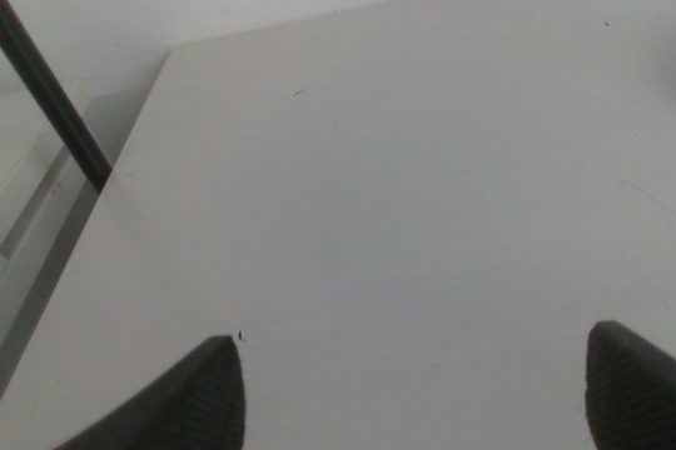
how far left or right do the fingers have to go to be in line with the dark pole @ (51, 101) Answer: left: 23.5 cm
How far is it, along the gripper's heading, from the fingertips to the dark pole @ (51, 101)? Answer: 28.6 cm
